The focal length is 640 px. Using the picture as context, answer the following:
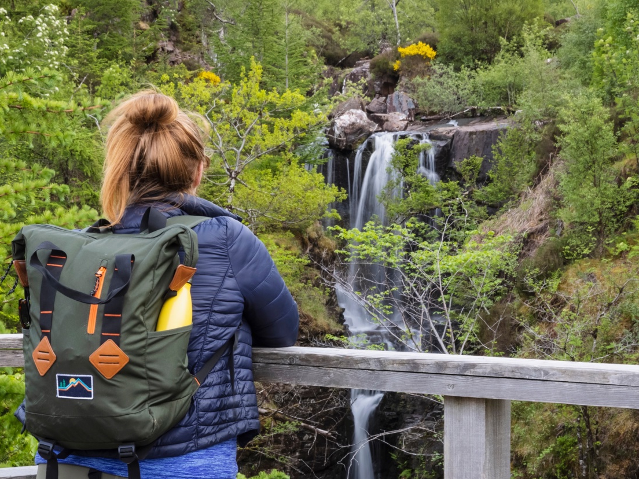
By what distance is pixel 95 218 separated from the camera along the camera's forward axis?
5.24 m

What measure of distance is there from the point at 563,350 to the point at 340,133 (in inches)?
483

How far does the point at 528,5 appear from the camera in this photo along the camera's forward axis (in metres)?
24.1

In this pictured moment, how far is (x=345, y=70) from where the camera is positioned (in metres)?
29.5

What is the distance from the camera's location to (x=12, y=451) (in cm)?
454

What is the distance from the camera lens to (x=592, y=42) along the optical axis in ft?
56.9

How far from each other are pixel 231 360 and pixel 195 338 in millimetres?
133

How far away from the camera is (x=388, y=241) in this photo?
10.1 metres

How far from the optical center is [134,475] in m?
1.45

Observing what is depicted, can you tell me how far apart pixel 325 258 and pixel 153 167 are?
14140 millimetres

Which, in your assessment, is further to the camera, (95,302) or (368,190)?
(368,190)

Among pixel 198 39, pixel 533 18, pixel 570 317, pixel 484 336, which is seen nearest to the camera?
pixel 570 317

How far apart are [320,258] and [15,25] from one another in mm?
10427

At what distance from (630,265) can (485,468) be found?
987cm

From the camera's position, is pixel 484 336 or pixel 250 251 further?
pixel 484 336

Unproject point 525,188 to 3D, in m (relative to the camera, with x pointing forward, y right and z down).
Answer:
(14.66, 4.70, -1.17)

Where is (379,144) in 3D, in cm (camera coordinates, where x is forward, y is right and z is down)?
(1863, 174, -275)

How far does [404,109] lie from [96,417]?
22.6 m

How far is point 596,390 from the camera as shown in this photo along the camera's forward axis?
61.7 inches

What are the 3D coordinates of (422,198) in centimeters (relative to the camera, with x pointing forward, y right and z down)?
(1607, 259, -102)

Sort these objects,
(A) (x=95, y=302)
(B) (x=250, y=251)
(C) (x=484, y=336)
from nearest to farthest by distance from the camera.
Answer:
(A) (x=95, y=302)
(B) (x=250, y=251)
(C) (x=484, y=336)

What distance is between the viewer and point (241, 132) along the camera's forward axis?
14.4 metres

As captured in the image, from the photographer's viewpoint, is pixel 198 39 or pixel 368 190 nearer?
pixel 368 190
